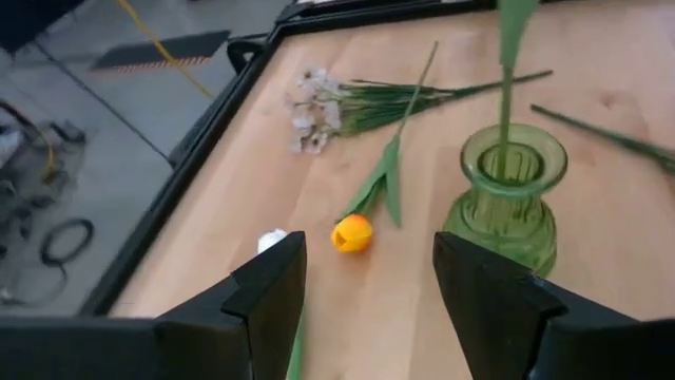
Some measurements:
depth of the green vase at (506, 195)
approximately 17.1 centimeters
The spot at (471, 171) — depth?
approximately 17.9 centimeters
Tell me which of the spot at (467, 328) and the orange tulip at (351, 232) sits nearer to the lens.
the spot at (467, 328)
In this picture, how far from the camera is the spot at (522, 195)?
approximately 17.0 centimeters
I need to know: is the spot at (343, 51) over 20 centimeters from the camera? (yes/no)
yes
What distance is the spot at (512, 18) from the camera at?
approximately 15.7 centimeters
